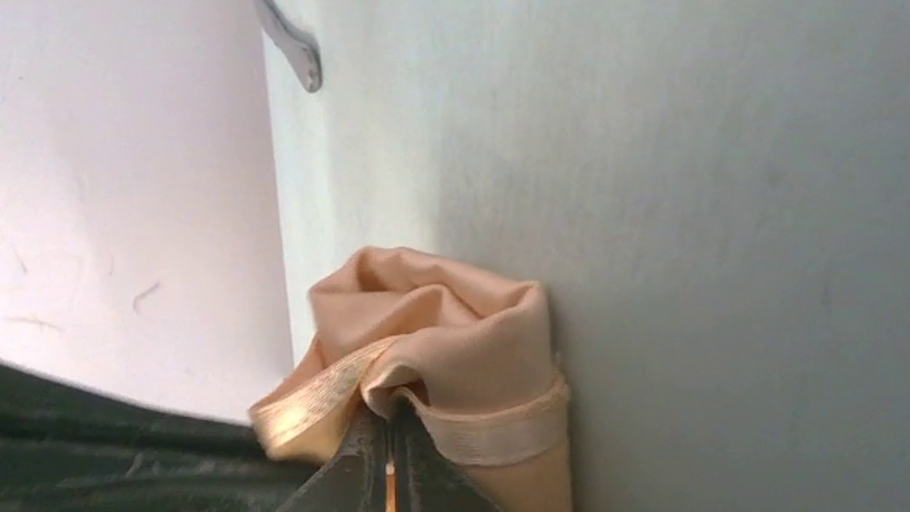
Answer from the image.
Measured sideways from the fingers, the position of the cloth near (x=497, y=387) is 1.7 cm to the right.
